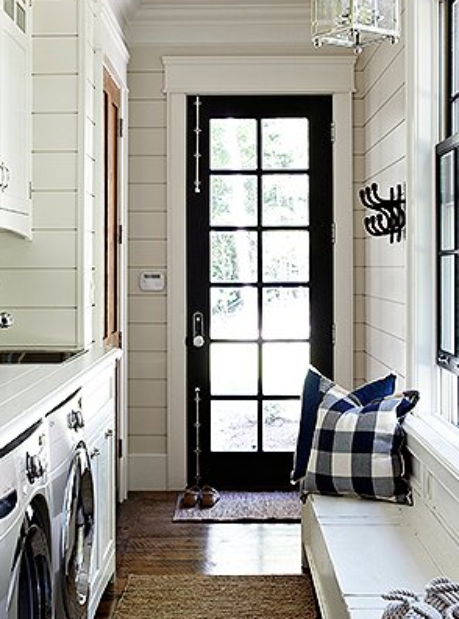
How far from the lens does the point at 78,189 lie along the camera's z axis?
409 cm

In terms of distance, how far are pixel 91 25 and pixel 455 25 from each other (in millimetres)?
1455

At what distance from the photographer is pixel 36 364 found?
3.59 meters

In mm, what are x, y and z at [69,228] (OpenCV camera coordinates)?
(-626, -314, 4098)

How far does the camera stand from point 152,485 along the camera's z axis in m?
5.85

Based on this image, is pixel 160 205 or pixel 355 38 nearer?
pixel 355 38

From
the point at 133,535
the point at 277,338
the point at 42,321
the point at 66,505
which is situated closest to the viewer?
the point at 66,505

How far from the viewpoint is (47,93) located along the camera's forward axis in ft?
13.3

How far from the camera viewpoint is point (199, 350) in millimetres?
5805

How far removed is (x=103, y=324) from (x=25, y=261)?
2.44 ft

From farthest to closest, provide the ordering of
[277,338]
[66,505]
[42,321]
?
[277,338] > [42,321] > [66,505]

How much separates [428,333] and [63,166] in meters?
1.55

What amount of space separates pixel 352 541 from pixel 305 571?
1.06 metres

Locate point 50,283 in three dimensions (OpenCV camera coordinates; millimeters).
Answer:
(-697, -100, 4088)

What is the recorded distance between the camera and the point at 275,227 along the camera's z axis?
19.0 ft

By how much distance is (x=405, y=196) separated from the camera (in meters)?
4.28

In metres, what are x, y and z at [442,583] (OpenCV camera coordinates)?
(0.49, 0.64, 2.48)

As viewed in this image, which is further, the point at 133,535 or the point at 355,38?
the point at 133,535

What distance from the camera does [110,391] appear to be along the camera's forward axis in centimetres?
402

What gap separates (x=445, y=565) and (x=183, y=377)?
291 centimetres

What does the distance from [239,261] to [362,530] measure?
8.40ft

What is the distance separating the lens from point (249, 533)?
4970 millimetres

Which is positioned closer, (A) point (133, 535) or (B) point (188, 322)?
(A) point (133, 535)
